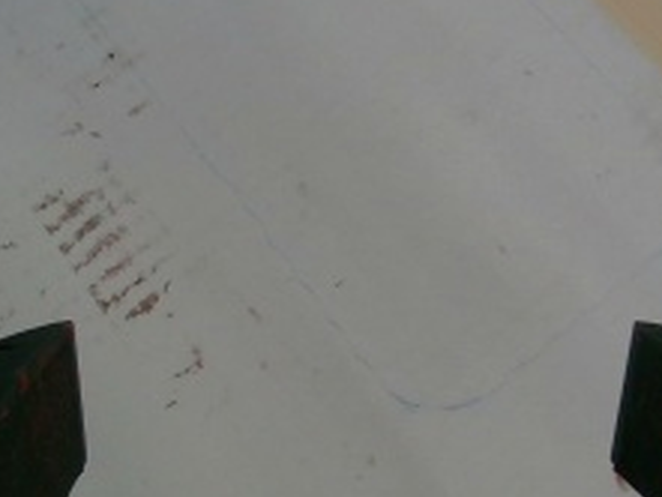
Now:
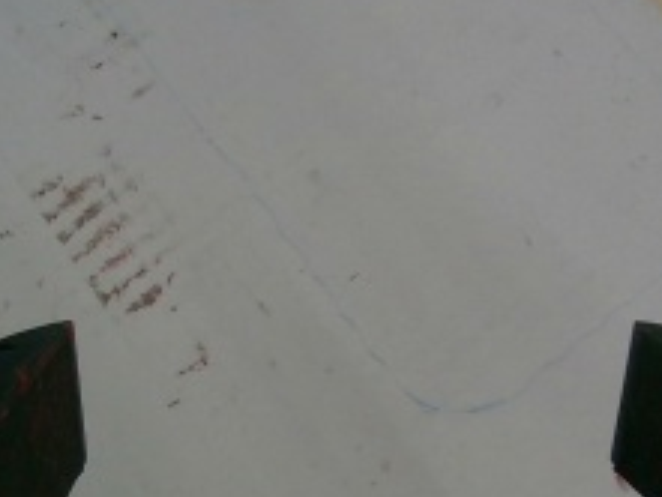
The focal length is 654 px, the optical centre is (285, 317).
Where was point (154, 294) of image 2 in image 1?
[151, 302]
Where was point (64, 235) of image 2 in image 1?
[65, 246]
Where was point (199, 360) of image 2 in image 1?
[194, 363]
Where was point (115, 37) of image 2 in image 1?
[112, 58]
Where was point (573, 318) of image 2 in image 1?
[545, 321]
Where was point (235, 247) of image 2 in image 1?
[227, 256]
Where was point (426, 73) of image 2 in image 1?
[406, 91]
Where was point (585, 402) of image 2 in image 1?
[557, 399]
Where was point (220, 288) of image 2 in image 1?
[214, 295]
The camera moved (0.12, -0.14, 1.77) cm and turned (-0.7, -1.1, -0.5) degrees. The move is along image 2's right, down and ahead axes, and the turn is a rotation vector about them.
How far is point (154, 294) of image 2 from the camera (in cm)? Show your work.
Match in image 1: (151, 302)
Lens distortion: small
With the camera's turn undone = (151, 302) rotated by (0.7, 1.1, 0.5) degrees = (164, 293)
Disparity in x = 164 - 154 = 10 px
Pixels from centre = 164 - 285 = -121 px
Depth = (focal length × move right - pixels from centre × move ahead) / disparity = (654 × 0.12 - (-121) × 1.77) / 10 = (78.48 - (-214.17)) / 10 = 292.65 / 10 = 29.3 cm
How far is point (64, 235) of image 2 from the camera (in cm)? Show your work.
Match in image 1: (65, 246)
Lens distortion: small
With the camera's turn undone = (65, 246) rotated by (0.7, 1.1, 0.5) degrees = (79, 237)
Disparity in x = 79 - 64 = 15 px
Pixels from centre = 79 - 285 = -206 px
Depth = (focal length × move right - pixels from centre × move ahead) / disparity = (654 × 0.12 - (-206) × 1.77) / 15 = (78.48 - (-364.62)) / 15 = 443.1 / 15 = 29.5 cm
